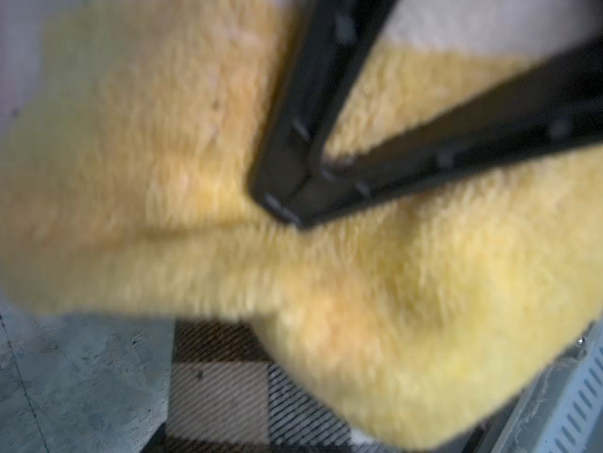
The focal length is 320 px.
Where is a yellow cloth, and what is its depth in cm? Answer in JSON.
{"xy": [413, 307], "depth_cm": 5.3}
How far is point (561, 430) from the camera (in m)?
0.233
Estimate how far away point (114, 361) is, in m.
0.171
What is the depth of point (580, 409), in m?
0.241
